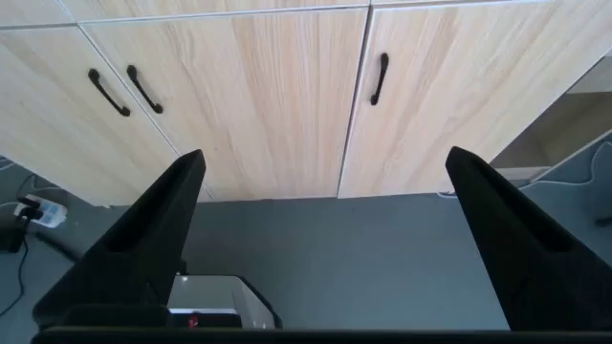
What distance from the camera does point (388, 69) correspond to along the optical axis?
0.601 metres

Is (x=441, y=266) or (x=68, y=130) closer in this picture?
(x=68, y=130)

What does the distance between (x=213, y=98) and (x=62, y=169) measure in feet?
1.882

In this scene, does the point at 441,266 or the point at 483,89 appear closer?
the point at 483,89

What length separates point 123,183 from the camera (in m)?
0.984

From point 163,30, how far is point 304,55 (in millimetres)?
233

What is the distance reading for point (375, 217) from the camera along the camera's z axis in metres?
1.142

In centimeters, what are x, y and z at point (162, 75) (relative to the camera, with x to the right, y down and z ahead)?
(-26.6, -18.0, 57.7)

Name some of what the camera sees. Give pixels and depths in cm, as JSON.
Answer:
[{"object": "grey floor", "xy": [382, 248], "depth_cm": 109.3}]

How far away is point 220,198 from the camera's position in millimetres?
1118

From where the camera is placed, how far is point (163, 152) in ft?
2.710

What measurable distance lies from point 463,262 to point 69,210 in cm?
140.4

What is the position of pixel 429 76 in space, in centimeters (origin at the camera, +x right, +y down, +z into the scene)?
(25.1, -19.2, 63.1)

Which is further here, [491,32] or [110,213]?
[110,213]

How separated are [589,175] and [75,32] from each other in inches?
65.76

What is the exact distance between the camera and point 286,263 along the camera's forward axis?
1.063 meters

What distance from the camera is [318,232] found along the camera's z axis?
111.3 centimetres

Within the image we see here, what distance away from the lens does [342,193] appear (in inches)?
44.97
